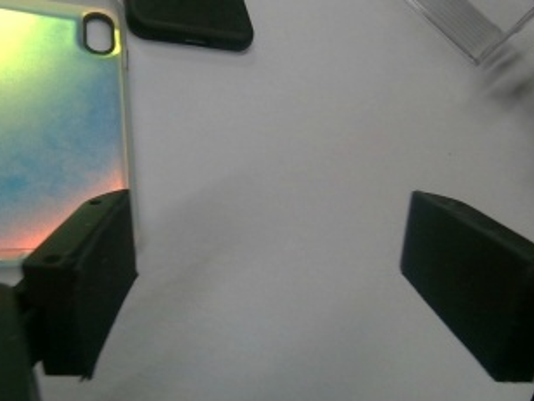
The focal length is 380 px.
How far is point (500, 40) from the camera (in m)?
0.326
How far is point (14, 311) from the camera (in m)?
0.061
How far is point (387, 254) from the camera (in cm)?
20.1
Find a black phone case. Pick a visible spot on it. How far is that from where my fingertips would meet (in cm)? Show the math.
Where the fingertips would meet: pixel (264, 215), depth ~ 11.2 cm
Black phone case: pixel (189, 21), depth ~ 21.7 cm
Ahead = object depth - fingertip depth = 21.7 - 11.2 = 10.5 cm
Right of the fingertips ~ -3.4 cm
Down from the fingertips ~ -11.0 cm
Total distance = sqrt(ahead**2 + right**2 + down**2) = sqrt(10.5**2 + (-3.4)**2 + (-11.0)**2) = 15.6 cm
